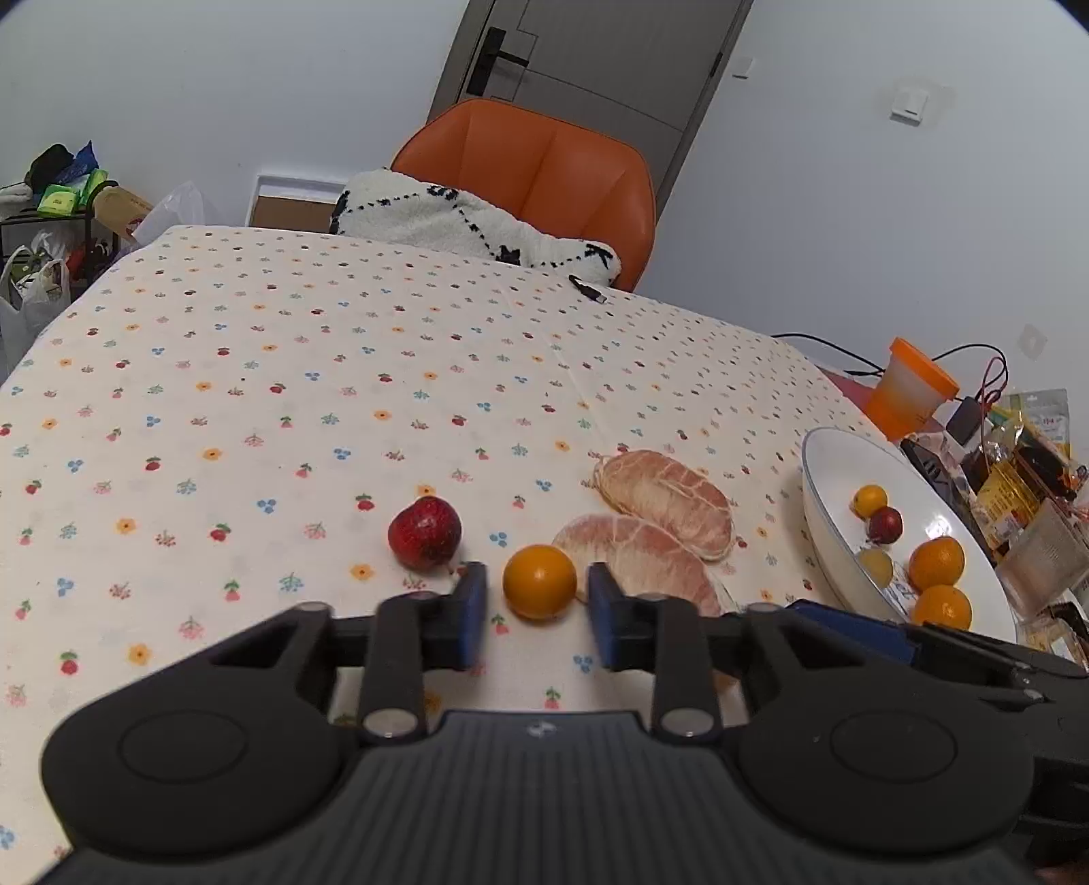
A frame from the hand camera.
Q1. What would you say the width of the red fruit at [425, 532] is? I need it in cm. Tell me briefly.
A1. The red fruit at [425, 532] has a width of 2.6 centimetres.

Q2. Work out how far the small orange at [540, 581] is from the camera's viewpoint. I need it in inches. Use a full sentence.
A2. Relative to the camera, the small orange at [540, 581] sits at a depth of 6.3 inches.

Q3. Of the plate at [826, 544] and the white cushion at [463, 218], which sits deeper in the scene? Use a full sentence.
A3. In this photo, of the plate at [826, 544] and the white cushion at [463, 218], the more distant one is the white cushion.

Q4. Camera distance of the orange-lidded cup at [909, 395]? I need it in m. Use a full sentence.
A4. Seen from the camera, the orange-lidded cup at [909, 395] lies at a depth of 0.458 metres.

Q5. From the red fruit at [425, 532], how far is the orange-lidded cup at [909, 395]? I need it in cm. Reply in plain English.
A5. Straight-line distance, the red fruit at [425, 532] to the orange-lidded cup at [909, 395]: 55.0 centimetres.

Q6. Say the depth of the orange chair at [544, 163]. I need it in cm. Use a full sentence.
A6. From the lens, the orange chair at [544, 163] is about 82.1 centimetres away.

